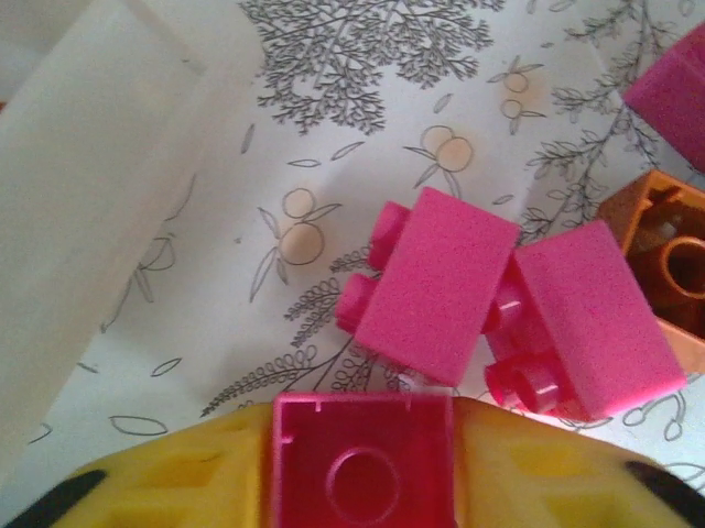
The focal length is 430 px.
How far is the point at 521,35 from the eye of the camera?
12.7 centimetres

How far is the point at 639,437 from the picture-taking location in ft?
0.322

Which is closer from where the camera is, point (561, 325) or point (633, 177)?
point (561, 325)

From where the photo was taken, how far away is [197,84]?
7.7cm

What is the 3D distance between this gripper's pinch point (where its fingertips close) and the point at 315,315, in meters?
0.027

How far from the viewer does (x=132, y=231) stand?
7.4cm

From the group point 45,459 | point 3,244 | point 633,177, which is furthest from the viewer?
point 633,177

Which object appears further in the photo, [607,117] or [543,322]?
[607,117]

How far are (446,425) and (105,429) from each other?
0.075 metres

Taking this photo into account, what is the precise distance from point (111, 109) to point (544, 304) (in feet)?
0.260

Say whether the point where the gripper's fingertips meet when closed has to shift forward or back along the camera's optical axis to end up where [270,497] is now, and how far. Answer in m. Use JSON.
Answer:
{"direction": "back", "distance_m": 0.020}

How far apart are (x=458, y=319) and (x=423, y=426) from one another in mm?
21

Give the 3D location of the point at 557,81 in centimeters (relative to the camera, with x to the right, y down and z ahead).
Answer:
(5.8, -5.3, 12.3)

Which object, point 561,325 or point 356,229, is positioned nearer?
point 561,325

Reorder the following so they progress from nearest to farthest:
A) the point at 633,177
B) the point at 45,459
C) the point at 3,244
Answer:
1. the point at 3,244
2. the point at 45,459
3. the point at 633,177

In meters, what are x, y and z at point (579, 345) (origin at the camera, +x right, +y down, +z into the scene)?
(0.038, 0.014, 0.072)

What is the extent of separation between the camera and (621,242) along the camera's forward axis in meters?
0.087

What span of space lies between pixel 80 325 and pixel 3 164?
0.089 feet

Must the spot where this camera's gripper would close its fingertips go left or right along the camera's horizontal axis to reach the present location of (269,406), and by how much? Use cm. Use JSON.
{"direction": "left", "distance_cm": 2.0}

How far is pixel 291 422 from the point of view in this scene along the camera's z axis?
76mm

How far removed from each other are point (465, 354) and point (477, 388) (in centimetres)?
3.4

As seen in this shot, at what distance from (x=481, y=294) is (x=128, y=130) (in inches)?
2.59

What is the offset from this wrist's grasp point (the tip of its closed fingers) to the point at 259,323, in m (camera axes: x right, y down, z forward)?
(-0.025, -0.020, 0.009)

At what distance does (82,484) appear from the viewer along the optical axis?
0.061 m

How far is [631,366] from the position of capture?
7.1 centimetres

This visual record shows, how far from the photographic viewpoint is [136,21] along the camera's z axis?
0.070 metres

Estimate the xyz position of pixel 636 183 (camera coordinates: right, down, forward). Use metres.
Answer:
(0.062, -0.018, 0.094)
